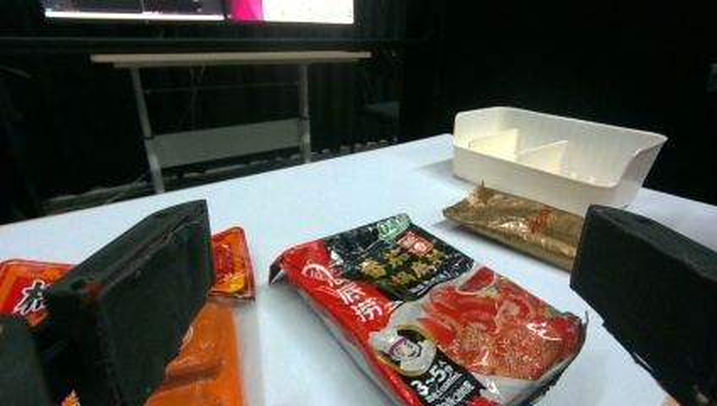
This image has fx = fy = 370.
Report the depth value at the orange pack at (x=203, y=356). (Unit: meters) 0.223
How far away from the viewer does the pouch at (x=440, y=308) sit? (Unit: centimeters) 25.4
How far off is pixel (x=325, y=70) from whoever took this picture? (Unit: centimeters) 244.9
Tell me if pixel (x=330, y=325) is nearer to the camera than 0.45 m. Yes.
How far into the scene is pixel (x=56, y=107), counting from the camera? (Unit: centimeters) 170.6
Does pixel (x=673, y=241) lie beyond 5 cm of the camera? Yes.
